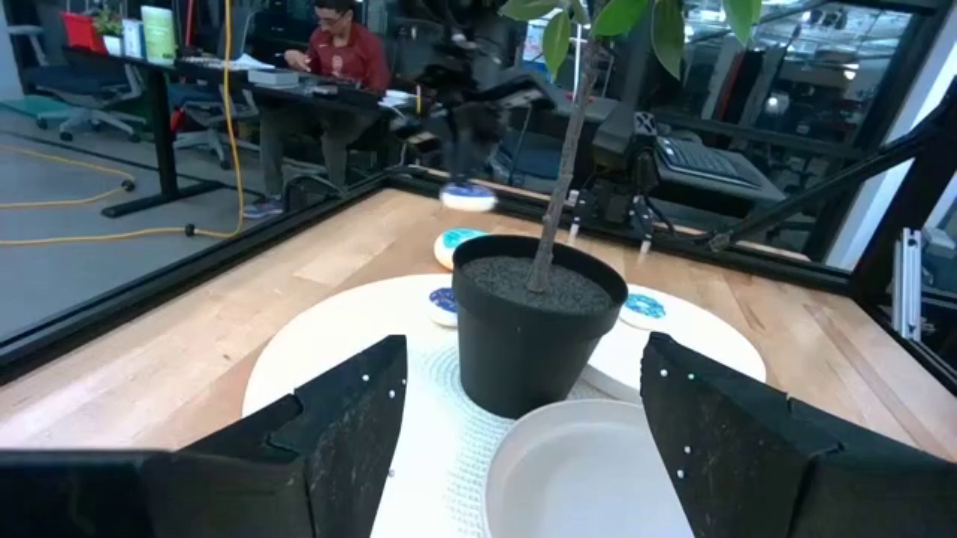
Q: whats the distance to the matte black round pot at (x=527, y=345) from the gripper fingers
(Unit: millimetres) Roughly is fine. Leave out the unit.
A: 194
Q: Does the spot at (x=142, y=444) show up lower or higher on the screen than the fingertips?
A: lower
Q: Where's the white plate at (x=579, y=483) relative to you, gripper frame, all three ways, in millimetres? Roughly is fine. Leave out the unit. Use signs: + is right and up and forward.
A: [+48, -165, +137]
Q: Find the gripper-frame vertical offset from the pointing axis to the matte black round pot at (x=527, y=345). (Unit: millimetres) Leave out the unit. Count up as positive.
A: -89
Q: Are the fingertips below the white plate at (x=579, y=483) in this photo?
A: no
